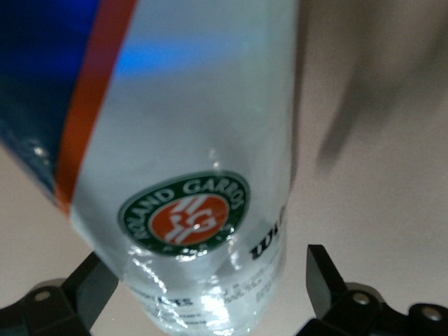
Straight-line range from the fingertips to the can located at <198, 104>: 0.135 metres.
